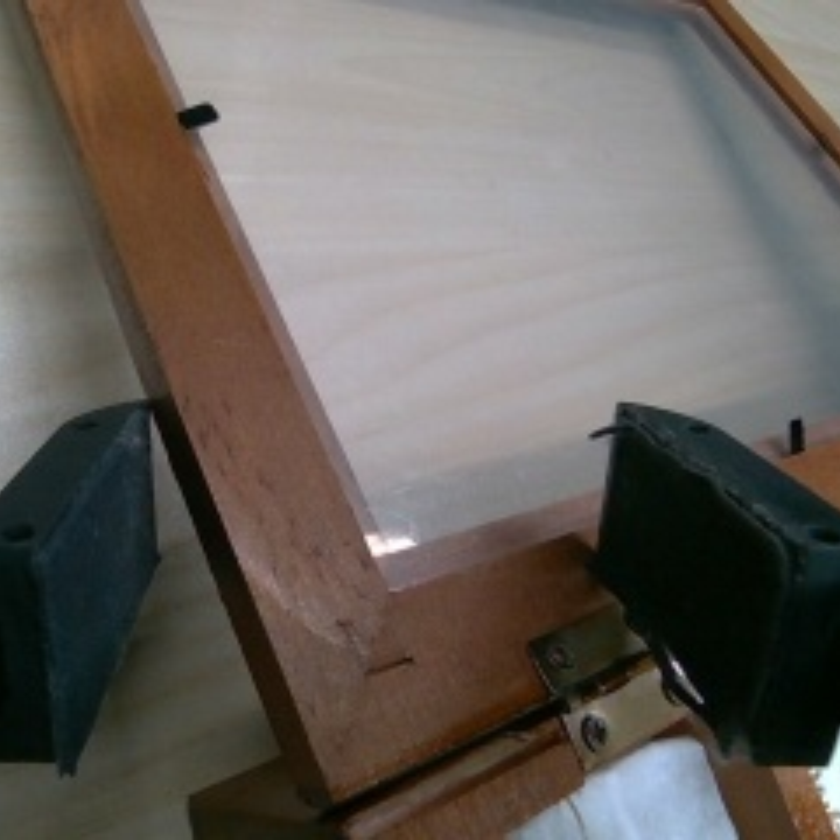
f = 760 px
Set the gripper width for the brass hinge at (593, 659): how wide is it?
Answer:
1.2 cm.
